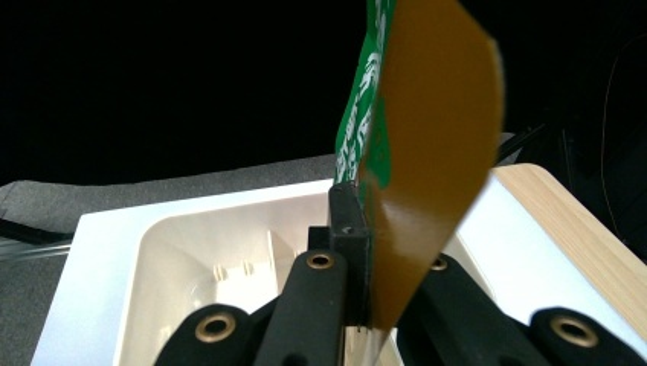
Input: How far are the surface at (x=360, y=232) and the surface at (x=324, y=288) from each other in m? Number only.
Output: 0.02
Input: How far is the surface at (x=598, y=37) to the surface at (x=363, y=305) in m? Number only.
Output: 1.39
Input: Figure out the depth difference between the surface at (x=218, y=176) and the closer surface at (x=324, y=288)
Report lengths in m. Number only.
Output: 1.16
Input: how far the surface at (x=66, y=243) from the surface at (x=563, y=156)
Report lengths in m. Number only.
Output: 1.84
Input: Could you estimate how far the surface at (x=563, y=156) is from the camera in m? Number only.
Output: 1.29
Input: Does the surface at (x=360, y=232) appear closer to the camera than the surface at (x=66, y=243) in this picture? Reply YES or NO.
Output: YES
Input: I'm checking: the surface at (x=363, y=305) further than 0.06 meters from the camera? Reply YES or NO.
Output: YES
